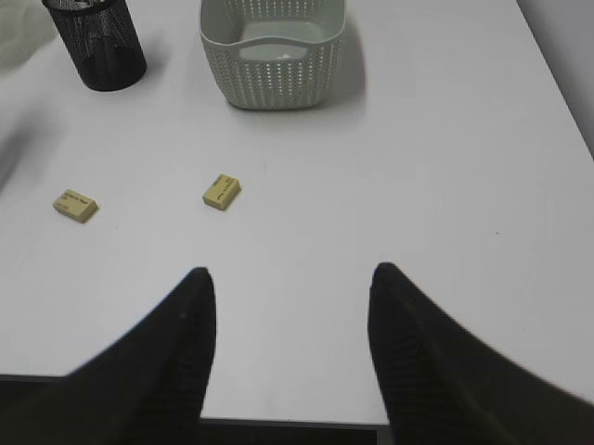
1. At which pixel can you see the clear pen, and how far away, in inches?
Not in frame.
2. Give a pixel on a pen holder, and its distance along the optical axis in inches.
(97, 42), 18.9 in
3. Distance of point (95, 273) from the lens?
14.7 in.
